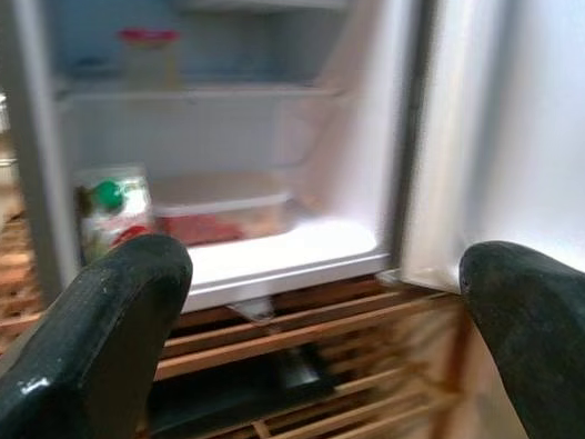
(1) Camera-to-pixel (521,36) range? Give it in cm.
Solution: about 39.7 cm
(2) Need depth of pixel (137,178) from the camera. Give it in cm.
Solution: about 48.4 cm
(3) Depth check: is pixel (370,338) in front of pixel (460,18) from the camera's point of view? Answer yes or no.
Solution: no
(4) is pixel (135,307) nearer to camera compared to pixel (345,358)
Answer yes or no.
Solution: yes
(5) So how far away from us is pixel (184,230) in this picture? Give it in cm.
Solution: about 53.9 cm
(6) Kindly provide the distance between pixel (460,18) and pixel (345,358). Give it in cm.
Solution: about 53.2 cm
